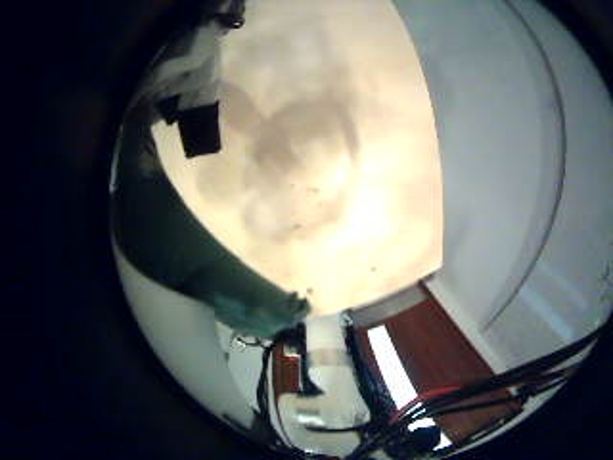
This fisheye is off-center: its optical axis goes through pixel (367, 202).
Query: Between the spot at <274, 219> and the spot at <317, 117>, what's the distance in millimetres?
Result: around 157 mm
Query: Estimate the real-world distance between the spot at <418, 173> and the spot at <311, 206>. Report lengths in millimetres.
Result: around 181 mm
Query: How far does the camera sit from the spot at <317, 117> in millimetres?
Result: around 168 mm
Query: Guess how far the spot at <418, 173> is from the lens. Report lengths in millimetres.
Result: around 235 mm
Query: So is the spot at <274, 219> further from the camera than 150 mm, would you say? True or false?
Result: true
Query: How much farther away does the spot at <433, 240> sit than the spot at <280, 215> in millimetres?
Result: around 104 mm
Query: How far away does the spot at <355, 275> sit from the point where this was shot in millimetres?
Result: around 263 mm
